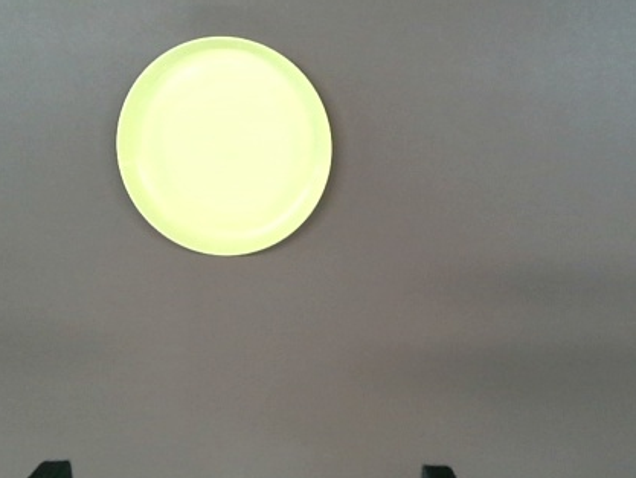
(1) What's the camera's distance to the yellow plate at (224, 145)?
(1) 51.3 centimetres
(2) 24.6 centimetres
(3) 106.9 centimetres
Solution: (1)
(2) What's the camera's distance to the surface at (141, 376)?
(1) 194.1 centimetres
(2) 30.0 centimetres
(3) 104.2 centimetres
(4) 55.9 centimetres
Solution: (4)
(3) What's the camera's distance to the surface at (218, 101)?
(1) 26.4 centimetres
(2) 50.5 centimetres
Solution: (2)
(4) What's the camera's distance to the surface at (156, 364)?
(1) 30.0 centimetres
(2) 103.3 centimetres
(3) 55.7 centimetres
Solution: (3)
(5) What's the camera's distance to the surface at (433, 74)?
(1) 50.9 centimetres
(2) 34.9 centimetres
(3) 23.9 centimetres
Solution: (1)
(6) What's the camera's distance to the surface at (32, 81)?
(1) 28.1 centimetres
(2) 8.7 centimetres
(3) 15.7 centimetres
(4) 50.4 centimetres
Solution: (4)
